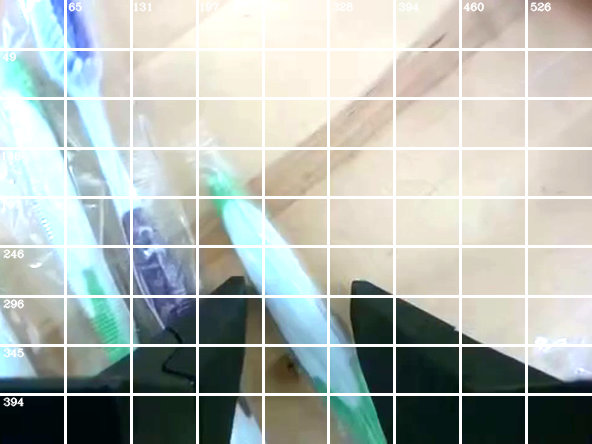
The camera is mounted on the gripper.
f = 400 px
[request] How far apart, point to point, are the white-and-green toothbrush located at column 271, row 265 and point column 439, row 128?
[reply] roughly 6.0 cm
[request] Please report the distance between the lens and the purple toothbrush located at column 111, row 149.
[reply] roughly 9.7 cm
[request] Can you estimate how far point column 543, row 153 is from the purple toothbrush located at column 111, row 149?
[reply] roughly 11.7 cm
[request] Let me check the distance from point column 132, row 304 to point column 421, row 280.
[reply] roughly 7.6 cm
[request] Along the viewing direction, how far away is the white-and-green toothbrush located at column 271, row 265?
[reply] roughly 10.1 cm
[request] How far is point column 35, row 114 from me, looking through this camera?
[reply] roughly 9.3 cm
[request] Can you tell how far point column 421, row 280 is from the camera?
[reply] roughly 11.1 cm
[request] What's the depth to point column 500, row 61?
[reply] roughly 11.7 cm
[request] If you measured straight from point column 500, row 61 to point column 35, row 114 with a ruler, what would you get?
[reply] roughly 12.5 cm
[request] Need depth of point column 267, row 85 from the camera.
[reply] roughly 10.6 cm
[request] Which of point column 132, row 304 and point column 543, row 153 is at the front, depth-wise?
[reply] point column 132, row 304
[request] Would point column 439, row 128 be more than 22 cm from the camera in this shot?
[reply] no
